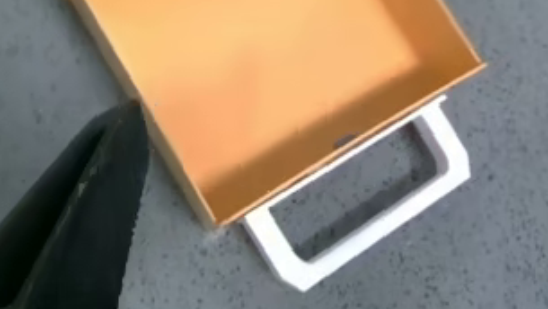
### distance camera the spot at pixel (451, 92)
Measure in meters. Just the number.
0.417

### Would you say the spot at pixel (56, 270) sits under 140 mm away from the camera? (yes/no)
yes

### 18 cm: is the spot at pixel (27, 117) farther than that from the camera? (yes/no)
yes

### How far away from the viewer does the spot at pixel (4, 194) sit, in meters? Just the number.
0.346

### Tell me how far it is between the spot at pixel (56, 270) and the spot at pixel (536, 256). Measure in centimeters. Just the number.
39.1

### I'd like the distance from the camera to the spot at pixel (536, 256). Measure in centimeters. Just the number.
40.2

